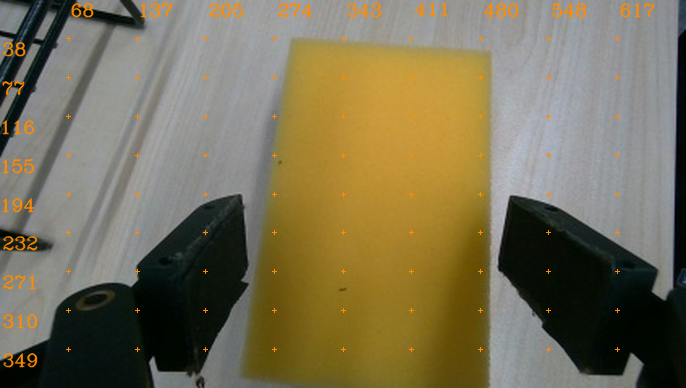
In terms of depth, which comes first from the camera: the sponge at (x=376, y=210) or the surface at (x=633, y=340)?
The surface at (x=633, y=340), I think.

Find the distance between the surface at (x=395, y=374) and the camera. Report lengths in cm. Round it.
10 cm, roughly.

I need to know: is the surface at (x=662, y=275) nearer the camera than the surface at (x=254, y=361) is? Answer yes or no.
no

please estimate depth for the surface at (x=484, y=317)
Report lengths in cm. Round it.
Close to 10 cm.

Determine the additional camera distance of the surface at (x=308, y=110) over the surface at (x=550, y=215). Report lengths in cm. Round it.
My estimate is 3 cm.

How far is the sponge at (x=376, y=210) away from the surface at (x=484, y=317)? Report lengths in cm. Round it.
Approximately 4 cm.

